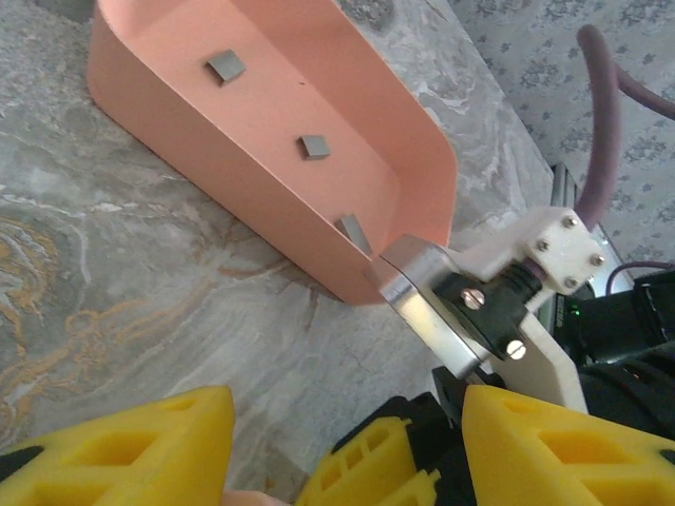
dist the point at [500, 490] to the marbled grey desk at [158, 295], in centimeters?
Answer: It comes to 13.0 centimeters.
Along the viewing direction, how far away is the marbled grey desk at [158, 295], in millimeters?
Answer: 155 millimeters, roughly.
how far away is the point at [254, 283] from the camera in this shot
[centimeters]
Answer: Depth: 18.5 centimeters.
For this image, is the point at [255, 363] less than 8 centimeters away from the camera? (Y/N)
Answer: N.
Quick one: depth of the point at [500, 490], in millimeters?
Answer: I'd estimate 72 millimeters.
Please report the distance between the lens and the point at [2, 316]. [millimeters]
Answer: It's 121 millimeters away.
